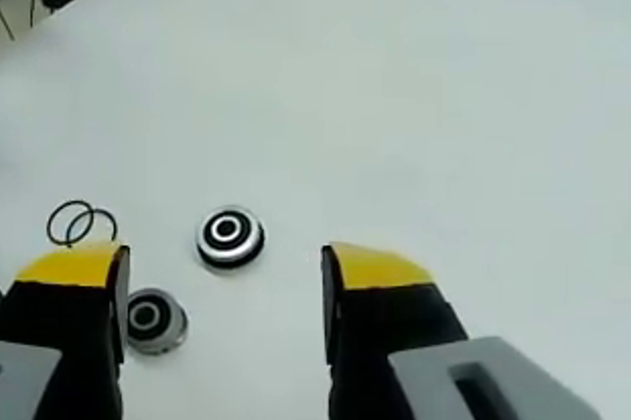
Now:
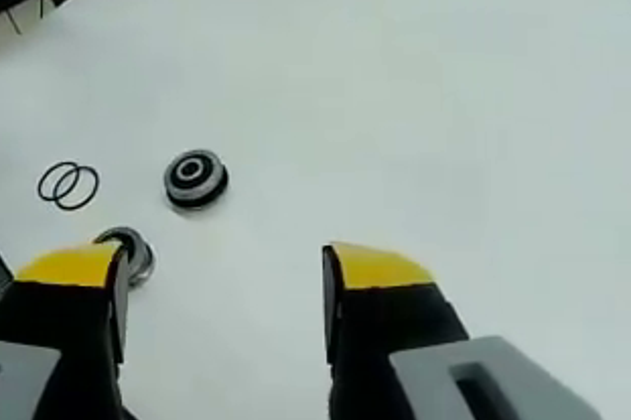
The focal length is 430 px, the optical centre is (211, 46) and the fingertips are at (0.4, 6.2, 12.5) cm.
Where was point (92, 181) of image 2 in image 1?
[109, 226]
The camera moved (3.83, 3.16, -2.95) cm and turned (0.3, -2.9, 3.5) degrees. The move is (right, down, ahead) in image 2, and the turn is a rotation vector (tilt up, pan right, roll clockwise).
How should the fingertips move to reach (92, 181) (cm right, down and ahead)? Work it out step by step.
Match in image 1: (109, 226)
Lens distortion: too large to triangulate
Estimated depth ~ 33.3 cm
Right of the camera ~ -9.8 cm
Down from the camera ~ 11.2 cm
From the fingertips = (right, down, depth) - fingertips = (-9.8, 11.2, 33.3) - (0.4, 6.2, 12.5) = (-10.2, 5.0, 20.8) cm
Between the fingers? no
